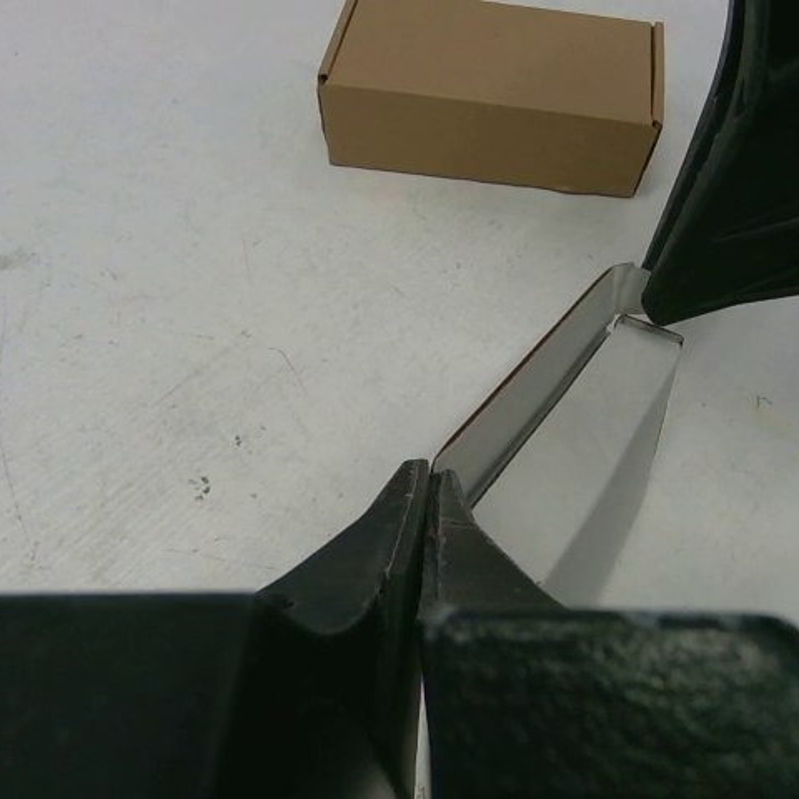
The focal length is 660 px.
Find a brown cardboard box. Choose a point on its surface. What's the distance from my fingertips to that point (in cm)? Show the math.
Where the fingertips would meet: pixel (429, 482), depth ≈ 14.9 cm
Brown cardboard box: pixel (475, 90), depth ≈ 33.8 cm
Forward = object depth - fingertip depth = 33.8 - 14.9 = 18.9 cm
Right of the fingertips ≈ 1.8 cm
Down from the fingertips ≈ -18.1 cm
Straight-line distance = sqrt(forward^2 + right^2 + down^2) = sqrt(18.9^2 + 1.8^2 + (-18.1)^2) = 26.2 cm
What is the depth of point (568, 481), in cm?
17.4
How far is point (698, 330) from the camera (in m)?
0.33
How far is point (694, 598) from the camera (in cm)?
26.9
